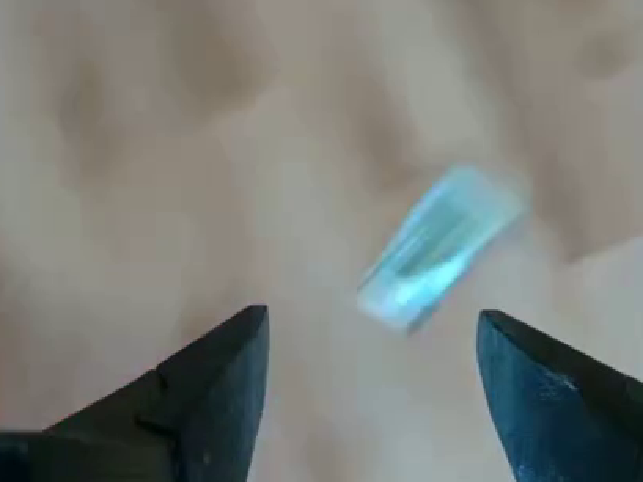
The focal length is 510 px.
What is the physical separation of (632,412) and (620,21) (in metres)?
0.216

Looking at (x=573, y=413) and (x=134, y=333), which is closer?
(x=573, y=413)

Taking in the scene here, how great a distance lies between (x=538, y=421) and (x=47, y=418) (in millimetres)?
204

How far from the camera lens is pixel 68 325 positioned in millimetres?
217

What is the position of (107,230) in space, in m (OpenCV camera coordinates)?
(-0.091, -0.005, 0.220)

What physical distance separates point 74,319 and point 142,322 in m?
0.029

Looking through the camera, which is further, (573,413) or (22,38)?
(22,38)

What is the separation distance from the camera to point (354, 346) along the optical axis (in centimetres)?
21.1

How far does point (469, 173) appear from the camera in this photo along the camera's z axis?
0.707 feet

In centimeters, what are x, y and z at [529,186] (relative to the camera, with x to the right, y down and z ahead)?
(8.8, -2.3, 21.4)

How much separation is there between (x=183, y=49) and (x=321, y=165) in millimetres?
81

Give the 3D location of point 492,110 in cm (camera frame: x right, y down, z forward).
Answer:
(7.4, -5.6, 21.8)

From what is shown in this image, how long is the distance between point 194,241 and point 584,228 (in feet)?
0.542

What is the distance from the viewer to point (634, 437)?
0.194 feet

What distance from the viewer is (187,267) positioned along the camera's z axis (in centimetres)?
21.7

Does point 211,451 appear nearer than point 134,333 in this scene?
Yes

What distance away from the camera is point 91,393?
21.4 cm

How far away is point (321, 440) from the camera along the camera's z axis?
0.682 feet

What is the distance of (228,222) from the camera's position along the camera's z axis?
21.8 centimetres

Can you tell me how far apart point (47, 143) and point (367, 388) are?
17.3cm

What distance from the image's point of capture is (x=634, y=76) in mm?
217
